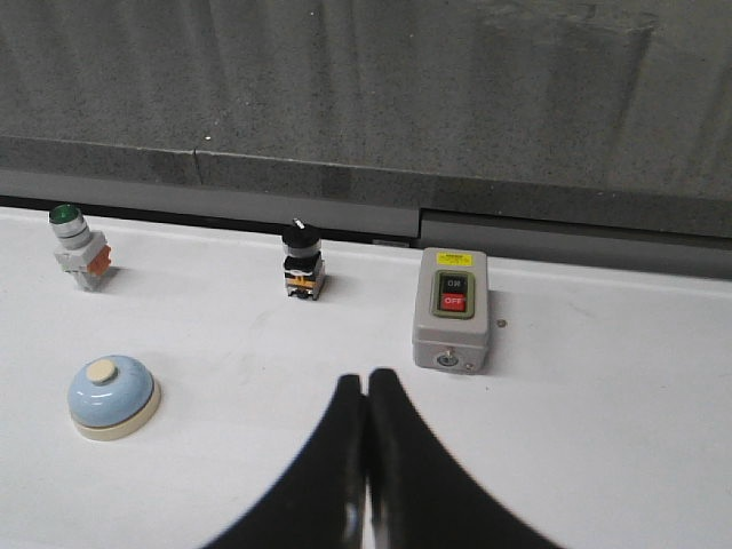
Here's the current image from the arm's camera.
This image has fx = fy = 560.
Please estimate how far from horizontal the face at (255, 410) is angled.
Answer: approximately 0°
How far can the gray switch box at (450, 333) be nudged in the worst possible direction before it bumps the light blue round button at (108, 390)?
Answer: approximately 19.7cm
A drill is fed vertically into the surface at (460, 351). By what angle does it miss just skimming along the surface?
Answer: approximately 1°
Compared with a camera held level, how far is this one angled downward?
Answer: approximately 41°
